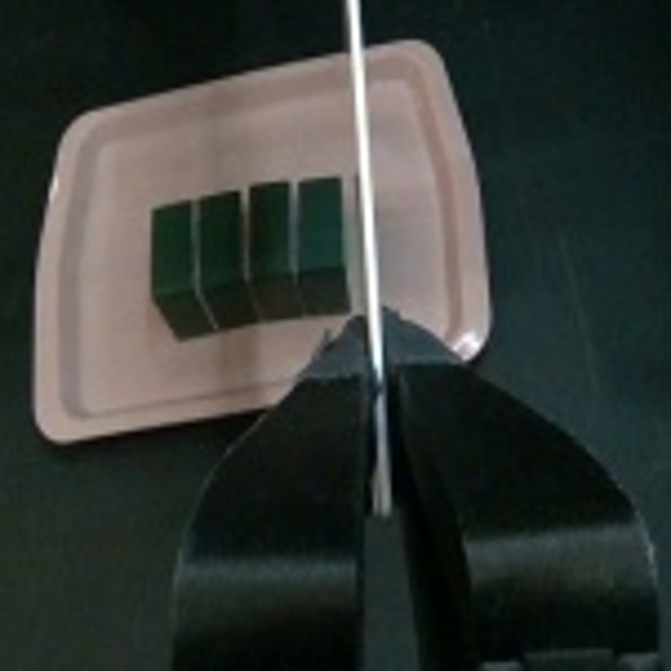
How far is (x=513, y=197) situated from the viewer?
35.4cm

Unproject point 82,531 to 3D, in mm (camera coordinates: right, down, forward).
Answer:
(-115, 66, 321)

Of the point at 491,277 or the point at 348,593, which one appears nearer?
the point at 348,593

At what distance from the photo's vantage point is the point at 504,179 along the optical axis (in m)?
0.359

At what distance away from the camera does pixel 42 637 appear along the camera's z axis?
0.305 m

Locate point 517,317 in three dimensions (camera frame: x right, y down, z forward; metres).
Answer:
(0.086, -0.007, 0.329)

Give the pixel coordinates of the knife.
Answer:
[348, 6]

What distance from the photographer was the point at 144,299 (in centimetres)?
36.4

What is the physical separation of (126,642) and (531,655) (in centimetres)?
26.1

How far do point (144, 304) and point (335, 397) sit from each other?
0.907 feet

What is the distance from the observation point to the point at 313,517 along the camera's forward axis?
0.079 meters

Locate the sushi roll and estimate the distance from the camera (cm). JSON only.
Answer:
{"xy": [251, 255], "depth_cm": 32.0}

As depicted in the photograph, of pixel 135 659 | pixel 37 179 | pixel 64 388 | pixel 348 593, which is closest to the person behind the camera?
pixel 348 593

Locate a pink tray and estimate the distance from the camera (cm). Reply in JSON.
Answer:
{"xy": [91, 317], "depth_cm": 36.4}

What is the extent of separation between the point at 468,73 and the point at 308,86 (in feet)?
0.302

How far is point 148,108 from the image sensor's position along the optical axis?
40.6cm

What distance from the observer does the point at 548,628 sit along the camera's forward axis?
7.3 cm

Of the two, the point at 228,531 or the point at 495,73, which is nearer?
the point at 228,531

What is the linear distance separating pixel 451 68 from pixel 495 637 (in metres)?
0.348

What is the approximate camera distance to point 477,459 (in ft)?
0.299
